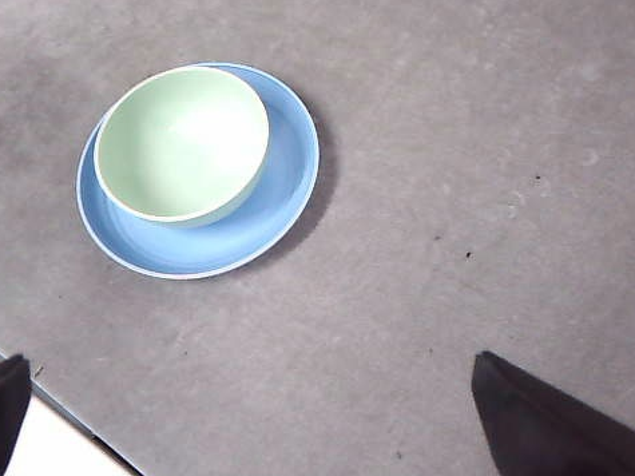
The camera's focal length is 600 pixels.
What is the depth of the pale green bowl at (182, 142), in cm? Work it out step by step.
Actual span ≈ 13.0 cm
Edge pixels: (99, 130), (263, 158)
Span in the image = √((263 - 99)² + (158 - 130)²) = 166 px
Depth = focal length × actual span / span in the image = 600 × 13.0 / 166 = 47.0 cm
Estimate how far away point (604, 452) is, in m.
0.08
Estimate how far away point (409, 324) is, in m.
0.42
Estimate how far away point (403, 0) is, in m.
0.55
